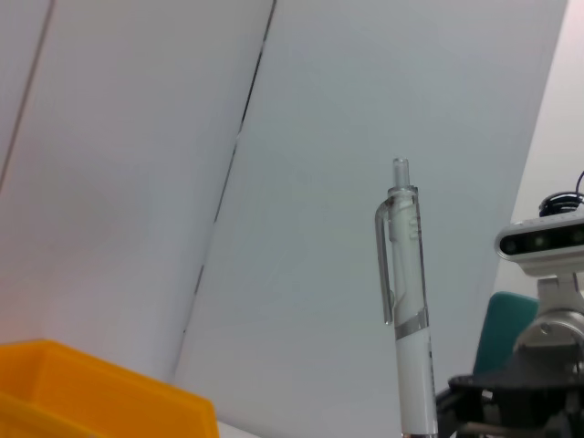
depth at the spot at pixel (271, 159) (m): 0.799
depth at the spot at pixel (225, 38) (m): 0.705
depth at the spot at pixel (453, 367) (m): 0.714
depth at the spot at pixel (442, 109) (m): 0.738
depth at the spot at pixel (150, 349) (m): 0.738
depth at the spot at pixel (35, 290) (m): 0.513
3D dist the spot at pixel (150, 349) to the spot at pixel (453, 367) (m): 0.393
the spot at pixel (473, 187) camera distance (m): 0.722
